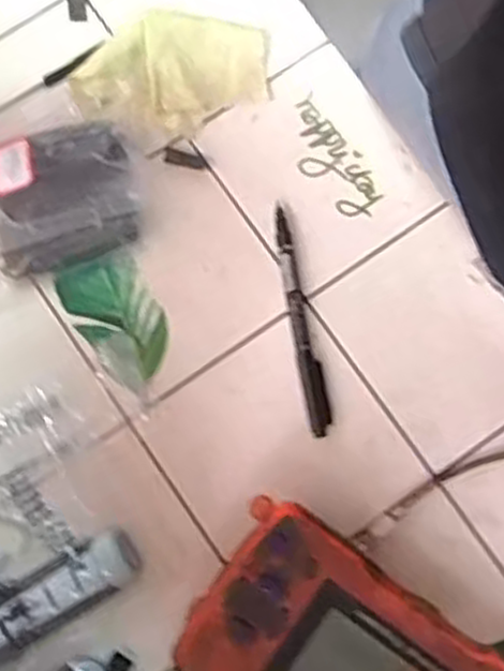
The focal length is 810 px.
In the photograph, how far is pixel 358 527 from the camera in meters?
0.431

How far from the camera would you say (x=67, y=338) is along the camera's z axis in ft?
1.453

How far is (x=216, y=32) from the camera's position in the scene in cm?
47.7

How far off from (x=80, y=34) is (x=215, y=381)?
21.9 centimetres

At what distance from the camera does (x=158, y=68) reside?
47.0 cm

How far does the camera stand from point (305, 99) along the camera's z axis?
47.7cm

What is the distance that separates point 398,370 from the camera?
44.6cm

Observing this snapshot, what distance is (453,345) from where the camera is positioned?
453 millimetres

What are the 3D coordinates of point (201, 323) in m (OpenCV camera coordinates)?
(-0.029, -0.007, 0.451)

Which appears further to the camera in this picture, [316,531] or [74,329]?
[74,329]

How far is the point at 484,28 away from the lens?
11.86 inches

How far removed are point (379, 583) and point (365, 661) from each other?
0.036 m

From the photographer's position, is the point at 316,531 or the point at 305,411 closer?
the point at 316,531

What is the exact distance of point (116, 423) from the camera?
43.5cm

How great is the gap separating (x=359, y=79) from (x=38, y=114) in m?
0.187

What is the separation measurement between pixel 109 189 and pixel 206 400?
0.418 ft

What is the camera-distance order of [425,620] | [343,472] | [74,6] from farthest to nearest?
1. [74,6]
2. [343,472]
3. [425,620]

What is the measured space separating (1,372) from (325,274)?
0.186 meters

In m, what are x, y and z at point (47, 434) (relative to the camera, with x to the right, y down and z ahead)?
(-0.109, 0.053, 0.428)

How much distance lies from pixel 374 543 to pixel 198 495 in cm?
9.6

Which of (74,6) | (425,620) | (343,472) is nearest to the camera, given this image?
(425,620)

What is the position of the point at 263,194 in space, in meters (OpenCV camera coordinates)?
(0.006, -0.080, 0.465)

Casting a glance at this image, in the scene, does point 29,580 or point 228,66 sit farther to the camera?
point 228,66
